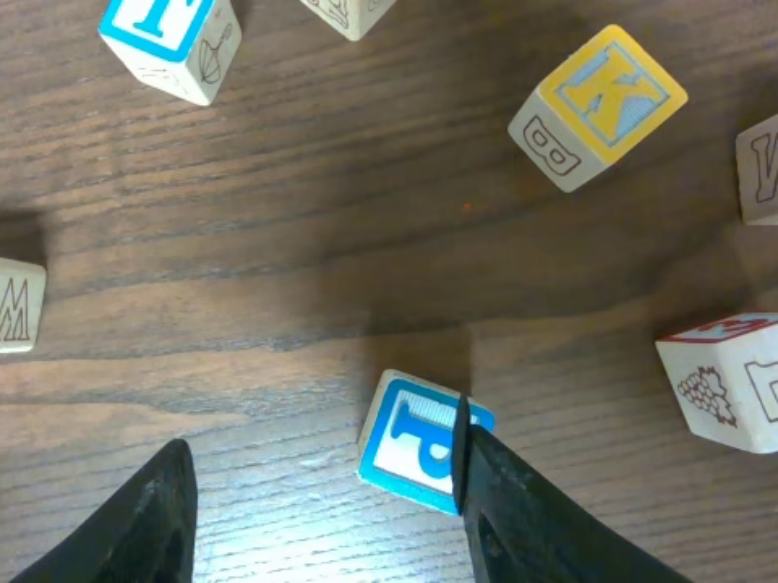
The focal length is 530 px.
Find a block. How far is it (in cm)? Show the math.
Pixel: (608, 96)
Edges: (558, 69), (629, 149)
Size in the image = sqrt((629 - 558)^2 + (149 - 69)^2) = 107 px
True size: about 2.9 cm
Depth = focal length * true size / size in the image = 530 * 2.9 / 107 = 14.4 cm
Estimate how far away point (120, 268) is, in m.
0.182
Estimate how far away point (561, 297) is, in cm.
16.9
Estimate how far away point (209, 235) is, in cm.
18.0
